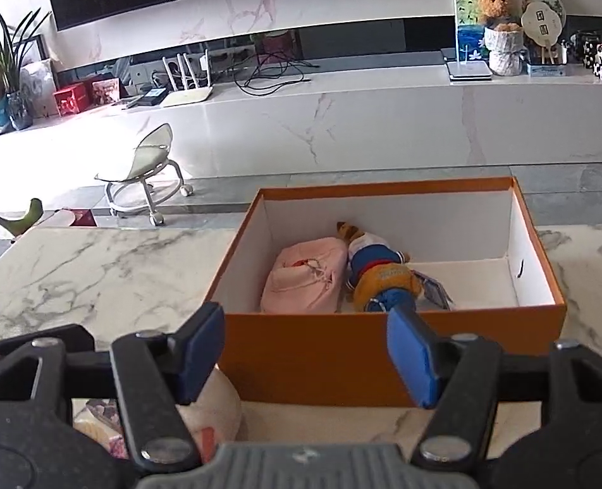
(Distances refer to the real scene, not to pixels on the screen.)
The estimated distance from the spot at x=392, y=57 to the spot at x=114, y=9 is 112 centimeters.
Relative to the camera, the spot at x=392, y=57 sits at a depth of 167 centimeters.
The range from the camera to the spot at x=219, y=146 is 172 centimeters.
